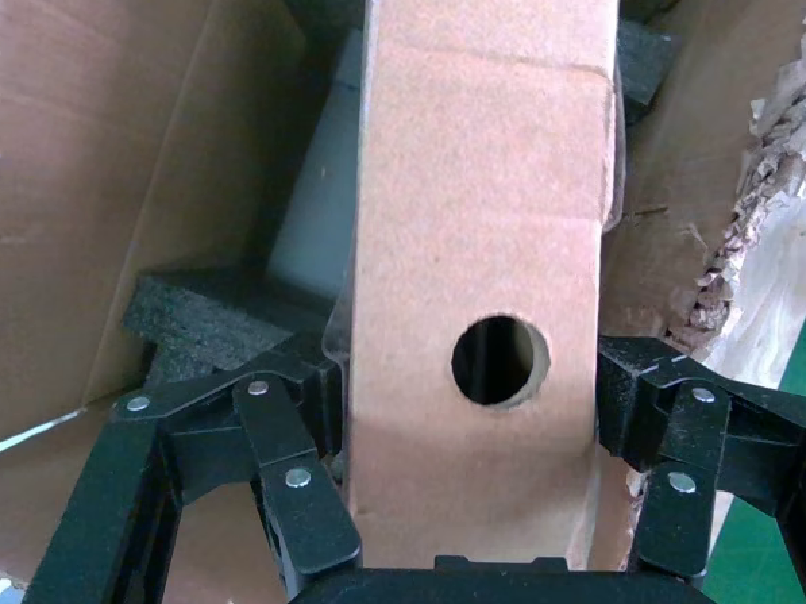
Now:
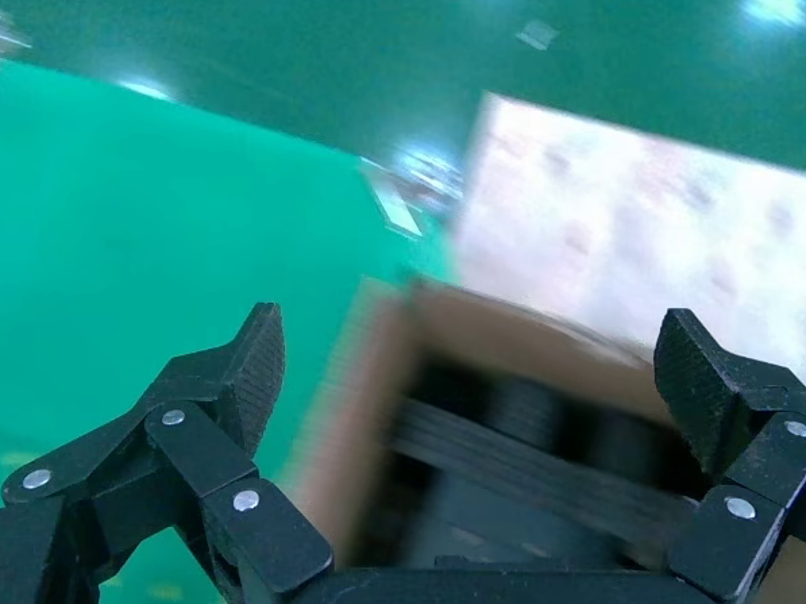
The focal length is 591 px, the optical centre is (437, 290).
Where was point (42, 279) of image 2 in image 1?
out of view
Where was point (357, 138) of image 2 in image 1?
out of view
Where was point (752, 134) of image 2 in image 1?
out of view
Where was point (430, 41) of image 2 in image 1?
out of view
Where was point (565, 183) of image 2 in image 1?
out of view
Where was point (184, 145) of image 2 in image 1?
out of view
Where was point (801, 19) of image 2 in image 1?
out of view
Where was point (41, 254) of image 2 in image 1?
out of view
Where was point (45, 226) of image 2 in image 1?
out of view
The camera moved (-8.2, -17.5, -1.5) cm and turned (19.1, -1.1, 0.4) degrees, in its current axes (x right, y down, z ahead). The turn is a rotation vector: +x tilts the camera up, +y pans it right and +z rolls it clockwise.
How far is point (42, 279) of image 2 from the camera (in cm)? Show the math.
Same point in image 1: out of view, so can't triangulate
Estimated depth: about 57.5 cm
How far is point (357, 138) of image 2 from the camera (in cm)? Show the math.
Same point in image 1: out of view, so can't triangulate
Estimated depth: about 57.6 cm
